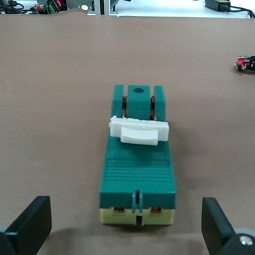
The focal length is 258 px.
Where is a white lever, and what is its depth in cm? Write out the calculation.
Pixel: (139, 130)
Edge pixels: (110, 128), (167, 134)
Span in the image = sqrt((167 - 110)**2 + (134 - 128)**2) = 57 px
Physical span ~ 3.7 cm
Distance from the camera = focal length * physical span / span in the image = 258 * 3.7 / 57 = 16.7 cm
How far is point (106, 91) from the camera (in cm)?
30.8
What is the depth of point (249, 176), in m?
0.193
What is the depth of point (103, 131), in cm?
23.7
